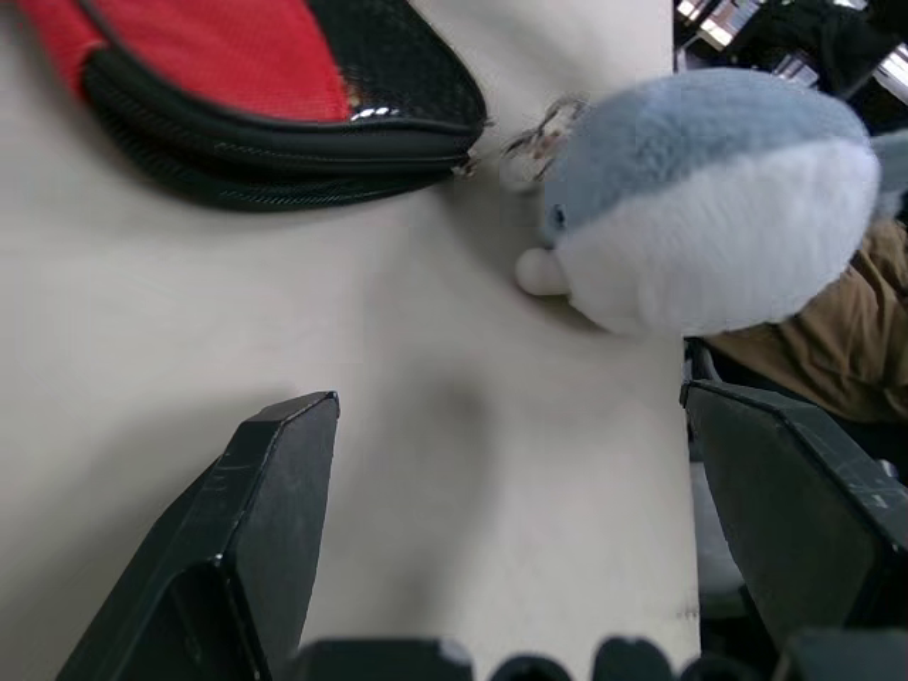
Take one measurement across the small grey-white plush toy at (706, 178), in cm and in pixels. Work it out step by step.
True span ≈ 6.6 cm
Edges: (691, 73), (728, 329)
Apparent span = √((728 - 691)² + (329 - 73)²) = 259 px
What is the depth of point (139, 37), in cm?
11.9
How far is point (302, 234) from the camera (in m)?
0.140
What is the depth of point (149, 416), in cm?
10.0
